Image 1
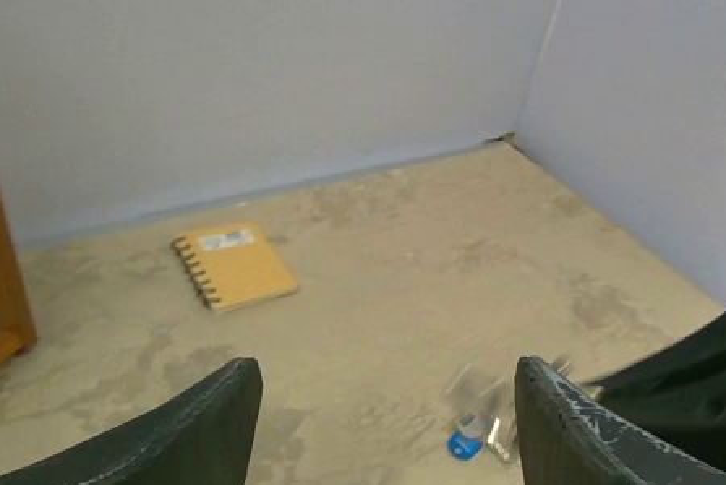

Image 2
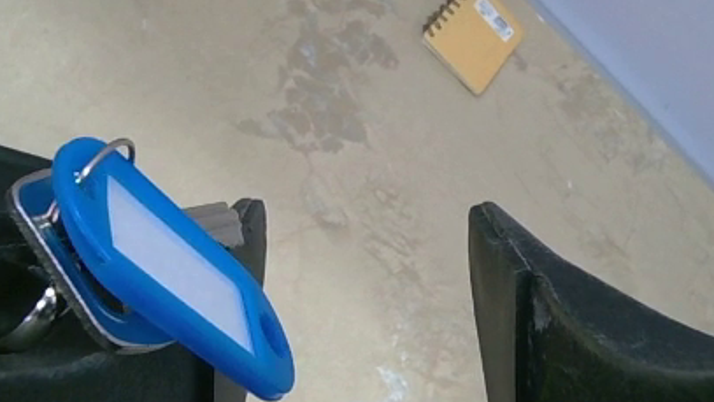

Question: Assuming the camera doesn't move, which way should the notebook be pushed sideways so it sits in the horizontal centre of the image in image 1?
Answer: right

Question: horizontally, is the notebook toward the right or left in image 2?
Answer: right

